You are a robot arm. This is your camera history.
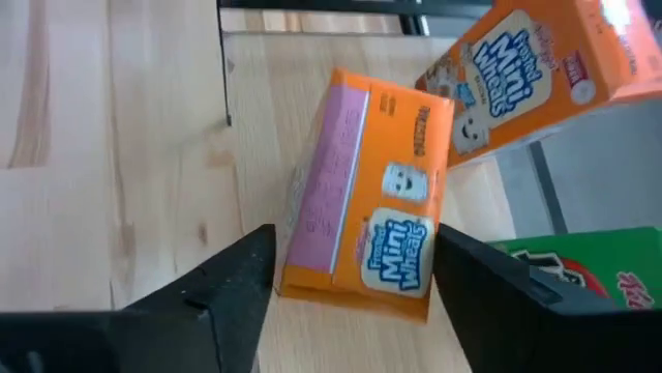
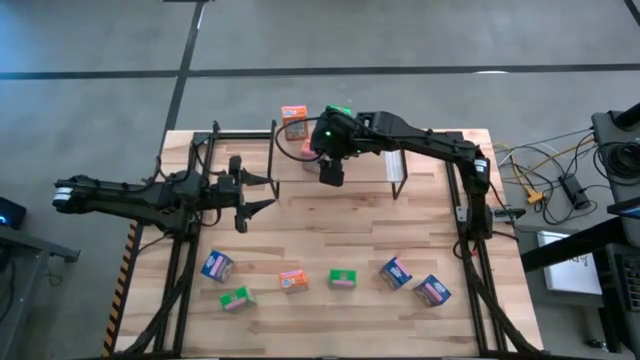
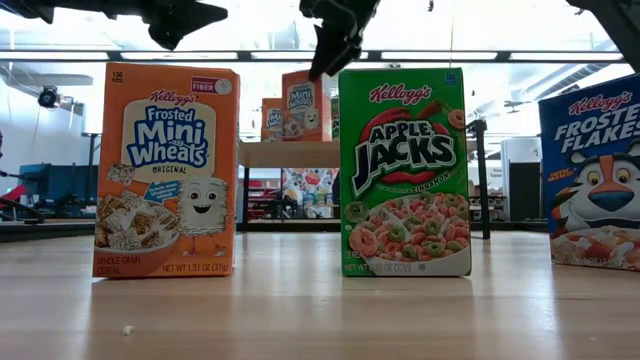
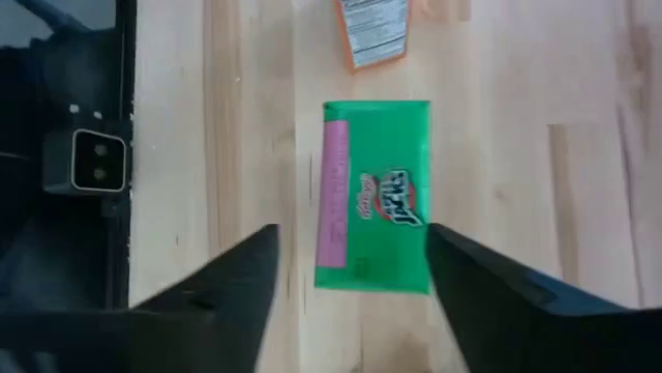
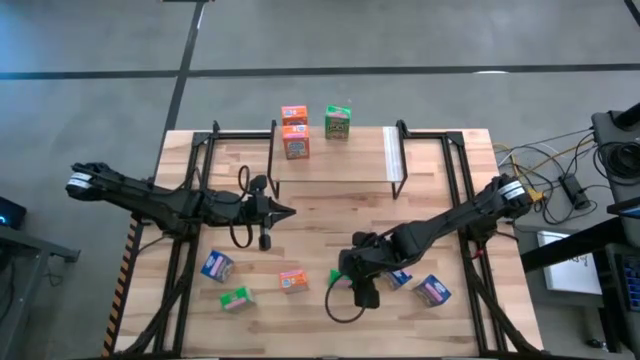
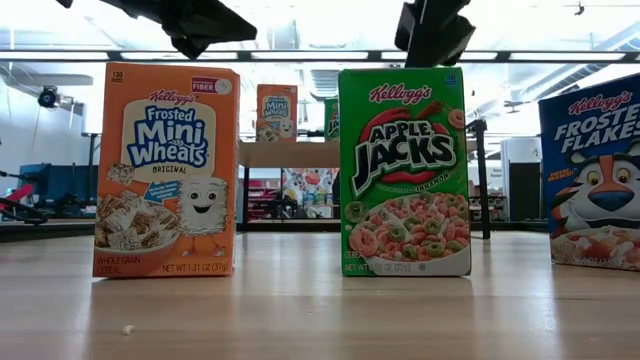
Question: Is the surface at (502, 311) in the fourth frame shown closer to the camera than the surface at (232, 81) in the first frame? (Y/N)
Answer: Y.

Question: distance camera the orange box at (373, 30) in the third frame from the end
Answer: 20.0 centimeters.

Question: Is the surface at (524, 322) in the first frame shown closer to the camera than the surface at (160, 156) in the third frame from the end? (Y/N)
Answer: Y.

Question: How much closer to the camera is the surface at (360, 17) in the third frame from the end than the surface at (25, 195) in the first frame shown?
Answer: 11.8 centimeters.

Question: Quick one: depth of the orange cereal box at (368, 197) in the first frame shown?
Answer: 9.7 centimeters.

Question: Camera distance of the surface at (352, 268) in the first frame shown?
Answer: 9.2 centimeters.

